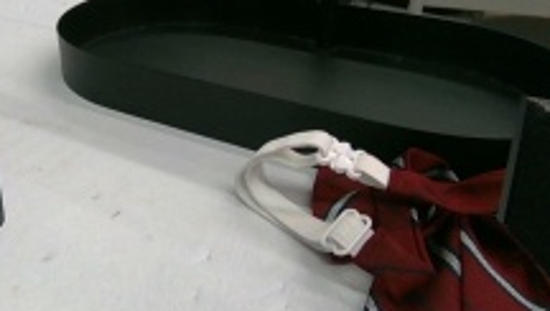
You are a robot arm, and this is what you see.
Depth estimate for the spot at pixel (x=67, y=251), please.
~19.0 cm
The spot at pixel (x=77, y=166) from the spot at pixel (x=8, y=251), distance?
~5.7 cm
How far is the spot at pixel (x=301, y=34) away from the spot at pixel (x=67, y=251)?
~25.1 cm
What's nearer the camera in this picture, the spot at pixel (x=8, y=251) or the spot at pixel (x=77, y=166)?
the spot at pixel (x=8, y=251)
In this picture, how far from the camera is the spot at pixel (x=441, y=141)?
~22.7 cm
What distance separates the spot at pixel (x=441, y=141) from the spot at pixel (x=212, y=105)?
~9.9 cm
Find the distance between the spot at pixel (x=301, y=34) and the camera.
~39.1 cm
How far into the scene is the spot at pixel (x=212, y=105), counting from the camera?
~25.8 cm
